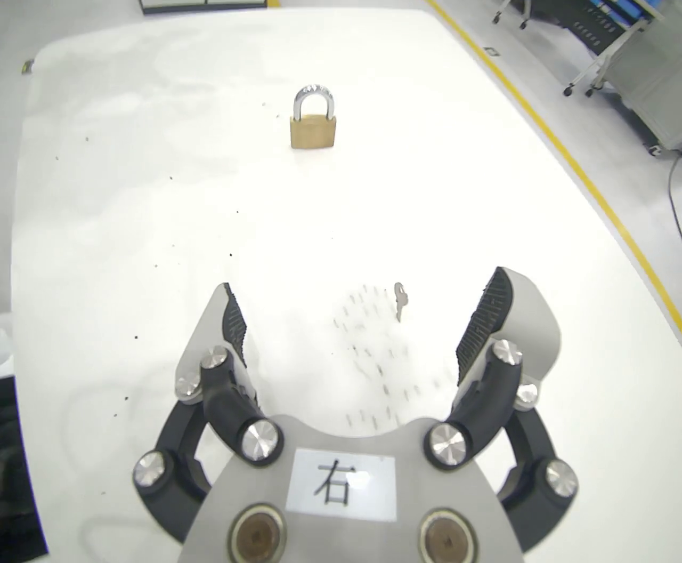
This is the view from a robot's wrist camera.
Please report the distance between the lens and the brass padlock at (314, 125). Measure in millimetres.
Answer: about 241 millimetres
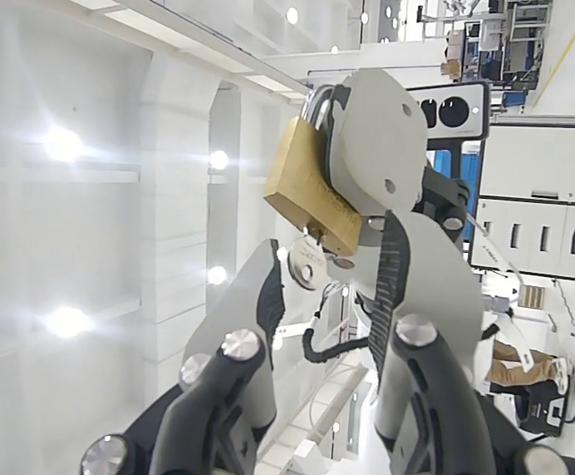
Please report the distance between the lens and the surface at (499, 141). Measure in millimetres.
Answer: about 1874 millimetres
